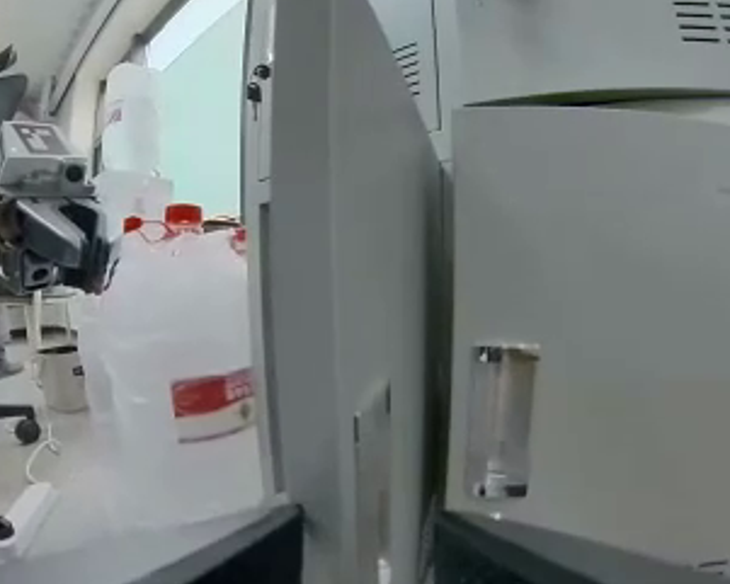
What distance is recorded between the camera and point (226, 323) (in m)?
0.526

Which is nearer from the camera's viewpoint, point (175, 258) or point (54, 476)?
point (175, 258)

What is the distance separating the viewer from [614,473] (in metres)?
0.187

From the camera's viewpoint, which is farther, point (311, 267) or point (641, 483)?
point (641, 483)

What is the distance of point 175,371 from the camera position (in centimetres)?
48.0

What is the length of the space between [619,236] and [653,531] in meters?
0.198

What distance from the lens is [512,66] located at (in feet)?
0.862

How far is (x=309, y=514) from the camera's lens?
0.101 m

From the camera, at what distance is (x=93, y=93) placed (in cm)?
311.4

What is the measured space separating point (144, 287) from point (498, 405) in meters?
0.487

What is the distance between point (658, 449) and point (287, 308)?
235 mm

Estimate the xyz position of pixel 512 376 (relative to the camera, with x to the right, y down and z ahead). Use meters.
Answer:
(0.090, 0.051, 0.209)

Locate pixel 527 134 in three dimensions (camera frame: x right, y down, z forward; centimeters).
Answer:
(9.4, -9.5, 20.0)

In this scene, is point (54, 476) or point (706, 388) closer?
point (706, 388)

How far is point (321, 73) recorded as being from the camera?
106 mm

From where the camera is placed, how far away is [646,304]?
0.181 metres

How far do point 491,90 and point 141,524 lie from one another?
0.748 meters
